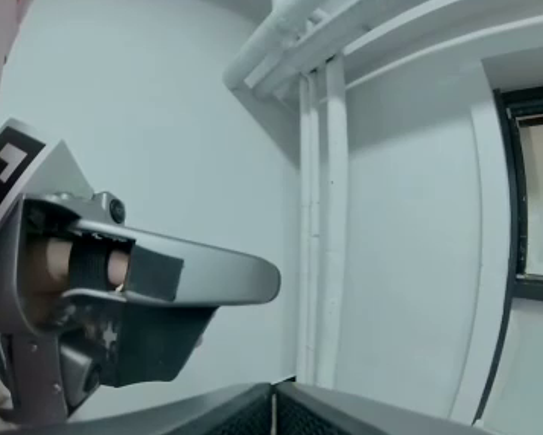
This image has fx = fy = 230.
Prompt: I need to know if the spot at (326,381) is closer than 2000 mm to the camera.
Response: Yes.

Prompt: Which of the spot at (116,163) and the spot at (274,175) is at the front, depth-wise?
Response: The spot at (116,163).

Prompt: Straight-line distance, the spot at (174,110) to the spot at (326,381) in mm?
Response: About 1561 mm.

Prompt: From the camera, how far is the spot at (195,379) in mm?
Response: About 1024 mm.

